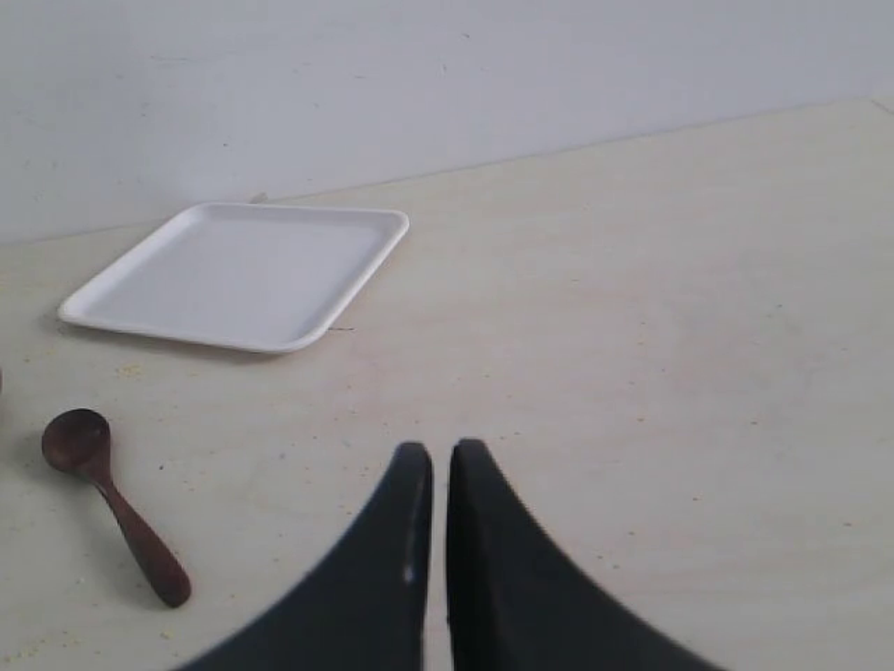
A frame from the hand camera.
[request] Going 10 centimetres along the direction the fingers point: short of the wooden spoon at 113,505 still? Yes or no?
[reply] Yes
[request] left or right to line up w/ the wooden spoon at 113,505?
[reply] left
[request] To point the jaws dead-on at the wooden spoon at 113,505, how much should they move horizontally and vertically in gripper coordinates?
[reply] Left 18.2 centimetres; down 16.8 centimetres
